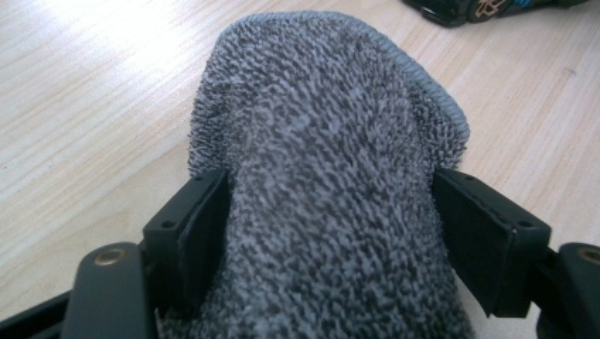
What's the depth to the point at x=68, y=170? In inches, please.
Roughly 4.9 inches.

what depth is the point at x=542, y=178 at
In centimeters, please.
Roughly 11.8 centimeters.

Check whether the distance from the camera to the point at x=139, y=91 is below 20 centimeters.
Yes.

